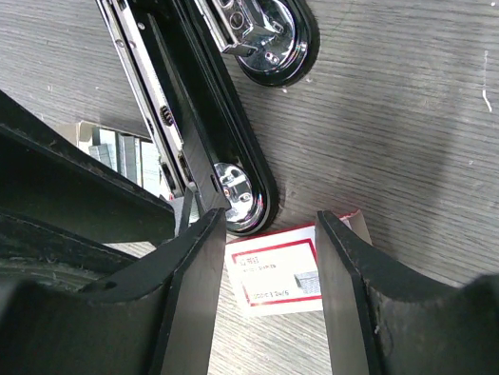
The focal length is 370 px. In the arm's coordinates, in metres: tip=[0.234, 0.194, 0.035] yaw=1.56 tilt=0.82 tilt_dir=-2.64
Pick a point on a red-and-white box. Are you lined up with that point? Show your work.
Red-and-white box: pixel (276, 274)
Going straight down, the gripper lands at: (296, 203)
Offset right in the picture ≈ -0.002 m
Offset up in the picture ≈ -0.028 m
Picture right, in the arm's axes = (cos(yaw), sin(yaw)) = (cos(1.56), sin(1.56)) = (0.011, 1.000)
Picture up, in the arm's axes = (-sin(yaw), cos(yaw)) = (-1.000, 0.011)
Move = offset right × picture right + offset up × picture up = -0.002 × (0.011, 1.000) + (-0.028) × (-1.000, 0.011) = (0.028, -0.002) m
Target = tip + move = (0.234, 0.194) + (0.028, -0.002) = (0.262, 0.192) m
Length of the move = √(0.028² + (-0.002)²) = 0.028 m
Lined up (within 0.02 m)? 0.028 ≥ 0.02, so no
